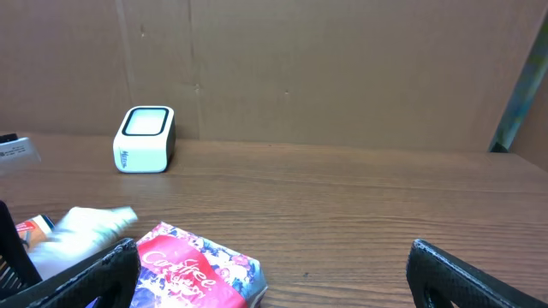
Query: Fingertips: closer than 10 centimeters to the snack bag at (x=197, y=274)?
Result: nope
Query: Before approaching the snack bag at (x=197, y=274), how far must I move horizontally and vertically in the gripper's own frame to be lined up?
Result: 6.2 centimeters left, then 11.6 centimeters down
